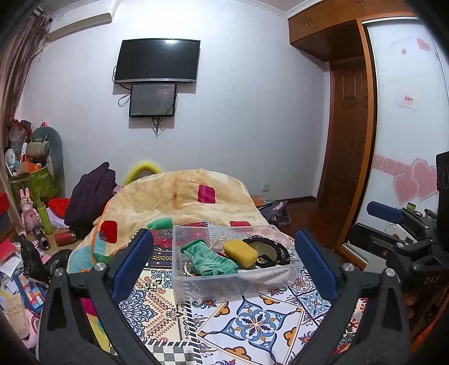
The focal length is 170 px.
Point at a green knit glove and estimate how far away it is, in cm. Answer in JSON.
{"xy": [210, 259], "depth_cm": 29.5}
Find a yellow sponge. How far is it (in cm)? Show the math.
Pixel: (239, 251)
Edge pixels: (233, 261), (247, 244)
Apparent span = √((247 - 233)² + (261 - 244)²) = 22 px
Physical span ≈ 4.0 cm
Distance from the camera = focal length × physical span / apparent span = 170 × 4.0 / 22 = 30.9 cm
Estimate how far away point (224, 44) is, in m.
1.30
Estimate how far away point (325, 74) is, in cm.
176.4
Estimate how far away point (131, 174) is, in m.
1.40
